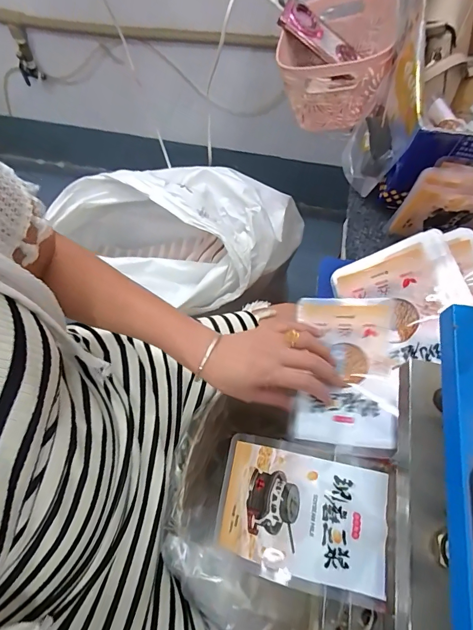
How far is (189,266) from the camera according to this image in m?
0.769

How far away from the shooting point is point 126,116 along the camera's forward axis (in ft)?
3.810

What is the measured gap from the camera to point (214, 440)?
1.886 ft

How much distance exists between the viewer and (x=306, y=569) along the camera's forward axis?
30.1cm

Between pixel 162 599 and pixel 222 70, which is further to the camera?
pixel 222 70

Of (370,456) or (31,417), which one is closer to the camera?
(31,417)

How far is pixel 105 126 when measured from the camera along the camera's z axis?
1.207 metres

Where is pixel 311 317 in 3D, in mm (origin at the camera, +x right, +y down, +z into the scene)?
(88, 3, 430)

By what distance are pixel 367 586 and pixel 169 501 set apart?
0.255 m

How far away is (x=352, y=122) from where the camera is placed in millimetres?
560

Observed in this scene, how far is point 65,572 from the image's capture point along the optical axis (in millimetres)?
360

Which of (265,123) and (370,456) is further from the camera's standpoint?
(265,123)

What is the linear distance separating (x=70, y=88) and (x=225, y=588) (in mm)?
1322

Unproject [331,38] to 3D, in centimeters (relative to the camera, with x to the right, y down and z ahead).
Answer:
(15.8, -45.8, 61.0)

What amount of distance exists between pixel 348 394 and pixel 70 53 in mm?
1187

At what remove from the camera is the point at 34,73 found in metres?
1.075

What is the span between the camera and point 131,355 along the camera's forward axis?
0.488 m

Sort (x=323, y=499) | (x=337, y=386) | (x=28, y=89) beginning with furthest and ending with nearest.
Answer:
(x=28, y=89) > (x=337, y=386) > (x=323, y=499)

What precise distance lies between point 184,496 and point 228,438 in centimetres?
19.0

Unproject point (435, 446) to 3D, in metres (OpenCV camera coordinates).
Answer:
(0.135, 0.089, 0.249)

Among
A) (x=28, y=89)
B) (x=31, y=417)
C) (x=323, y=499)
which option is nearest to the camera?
(x=31, y=417)

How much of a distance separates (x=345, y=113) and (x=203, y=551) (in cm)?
62.9

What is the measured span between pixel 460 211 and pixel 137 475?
1.615 feet
